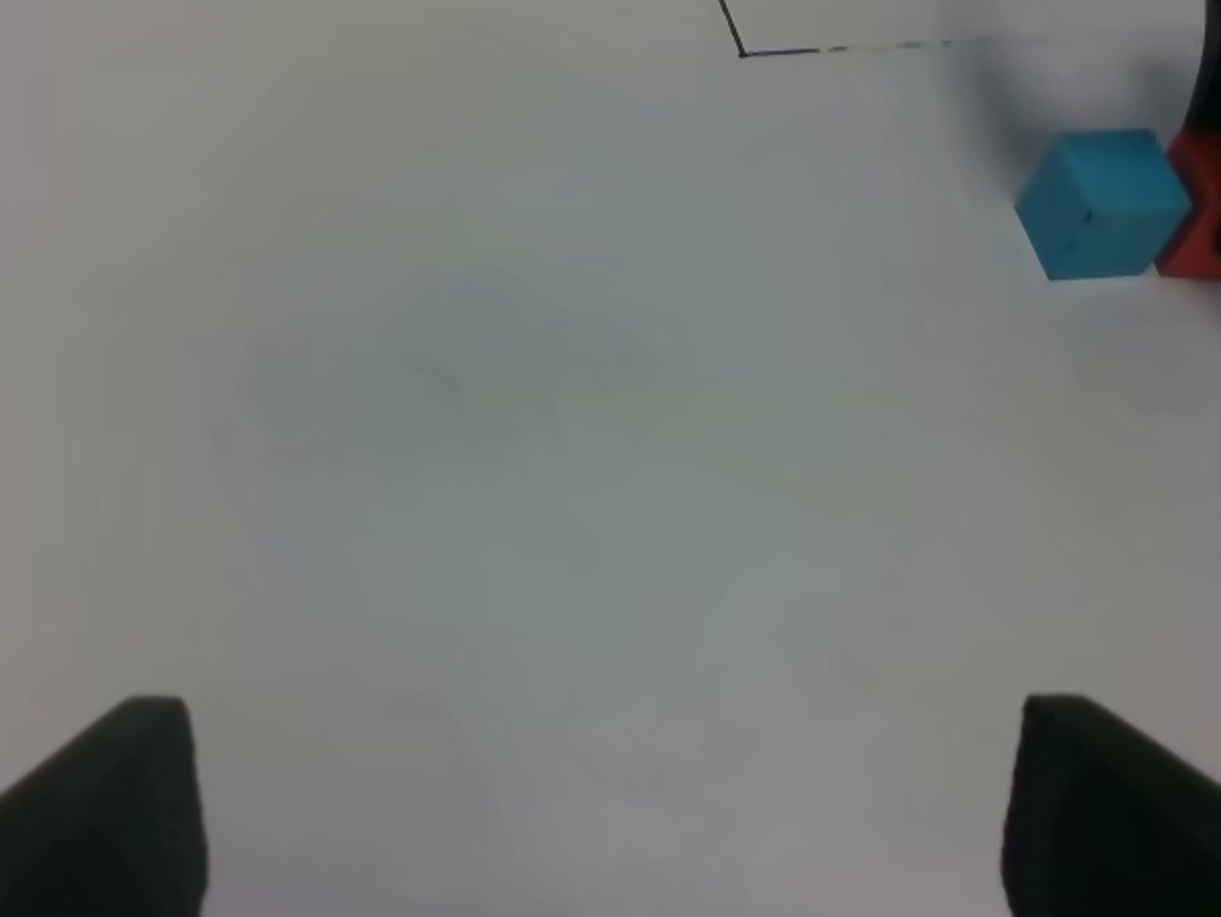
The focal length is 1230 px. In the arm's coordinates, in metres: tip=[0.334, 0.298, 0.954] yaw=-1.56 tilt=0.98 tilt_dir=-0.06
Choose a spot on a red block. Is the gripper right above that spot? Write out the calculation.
Red block: pixel (1191, 256)
Spot straight below the gripper: below the image
Error right in the image ≈ 0.227 m
Error up in the image ≈ 0.239 m
Image right, in the arm's axes = (cos(yaw), sin(yaw)) = (cos(-1.56), sin(-1.56)) = (0.011, -1.000)
Image up, in the arm's axes = (-sin(yaw), cos(yaw)) = (1.000, 0.011)
Move = error right × image right + error up × image up = 0.227 × (0.011, -1.000) + 0.239 × (1.000, 0.011) = (0.241, -0.224) m
Target = tip + move = (0.334, 0.298) + (0.241, -0.224) = (0.575, 0.074) m
Length of the move = √(0.241² + (-0.224)²) = 0.329 m
Lined up (within 0.02 m)? 0.329 ≥ 0.02, so no
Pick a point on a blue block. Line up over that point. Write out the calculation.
Blue block: pixel (1106, 201)
Spot straight below the gripper: below the image
Error right in the image ≈ 0.186 m
Error up in the image ≈ 0.239 m
Image right, in the arm's axes = (cos(yaw), sin(yaw)) = (cos(-1.56), sin(-1.56)) = (0.011, -1.000)
Image up, in the arm's axes = (-sin(yaw), cos(yaw)) = (1.000, 0.011)
Move = error right × image right + error up × image up = 0.186 × (0.011, -1.000) + 0.239 × (1.000, 0.011) = (0.241, -0.183) m
Target = tip + move = (0.334, 0.298) + (0.241, -0.183) = (0.575, 0.115) m
Length of the move = √(0.241² + (-0.183)²) = 0.303 m
Already lined up (within 0.02 m)? 0.303 ≥ 0.02, so no
